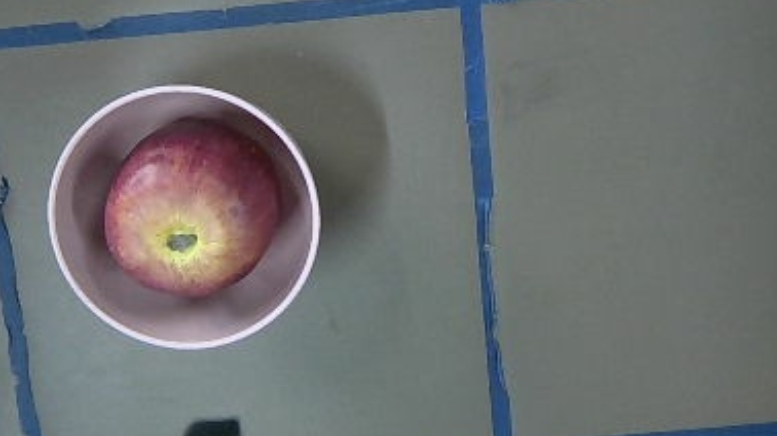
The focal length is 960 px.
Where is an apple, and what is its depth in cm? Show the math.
Pixel: (192, 225)
Endpoints: (144, 282), (243, 133)
Span in the image = √((243 − 144)² + (282 − 133)²) = 179 px
Physical span ≈ 7.7 cm
Depth = focal length × physical span / span in the image = 960 × 7.7 / 179 = 41.3 cm
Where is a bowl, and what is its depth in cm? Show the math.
Pixel: (72, 258)
Endpoints: (48, 216), (319, 216)
Span in the image = 319 − 48 = 271 px
Physical span ≈ 12.0 cm
Depth = focal length × physical span / span in the image = 960 × 12.0 / 271 = 42.5 cm
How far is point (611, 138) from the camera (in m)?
0.468
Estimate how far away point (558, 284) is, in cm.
48.0
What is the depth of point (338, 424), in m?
0.492
